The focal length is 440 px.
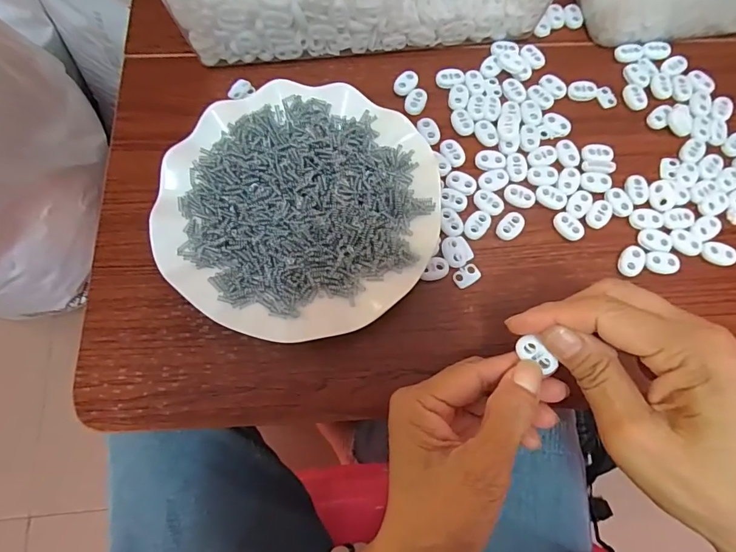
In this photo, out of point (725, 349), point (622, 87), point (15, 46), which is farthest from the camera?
point (15, 46)

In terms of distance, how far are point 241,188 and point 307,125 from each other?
0.065m

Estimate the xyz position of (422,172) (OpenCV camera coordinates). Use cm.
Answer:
(3.8, -7.2, 30.3)

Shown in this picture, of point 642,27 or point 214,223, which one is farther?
point 642,27

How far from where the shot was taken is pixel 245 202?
298 millimetres

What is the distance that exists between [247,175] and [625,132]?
0.287m

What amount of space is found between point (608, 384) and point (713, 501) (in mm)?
54

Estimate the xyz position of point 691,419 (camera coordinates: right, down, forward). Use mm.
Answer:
(130, 57, 176)

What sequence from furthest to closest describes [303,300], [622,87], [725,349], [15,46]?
[15,46] → [622,87] → [303,300] → [725,349]

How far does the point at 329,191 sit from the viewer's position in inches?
11.80

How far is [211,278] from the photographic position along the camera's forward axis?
0.906 ft

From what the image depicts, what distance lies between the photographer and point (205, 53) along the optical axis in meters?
0.339

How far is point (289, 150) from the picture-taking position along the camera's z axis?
0.308 m

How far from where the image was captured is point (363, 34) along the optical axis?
0.341m

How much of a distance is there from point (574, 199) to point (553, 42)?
0.476ft

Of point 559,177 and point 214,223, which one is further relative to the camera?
point 559,177

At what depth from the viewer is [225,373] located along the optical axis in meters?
0.285

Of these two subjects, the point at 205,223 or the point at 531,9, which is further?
the point at 531,9

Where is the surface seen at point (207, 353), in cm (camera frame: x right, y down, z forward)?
(-10.7, 5.1, 29.1)

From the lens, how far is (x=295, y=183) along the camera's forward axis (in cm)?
30.2

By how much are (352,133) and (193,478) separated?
12.55 inches

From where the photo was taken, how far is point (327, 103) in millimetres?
321

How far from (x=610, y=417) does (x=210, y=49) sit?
35.6cm
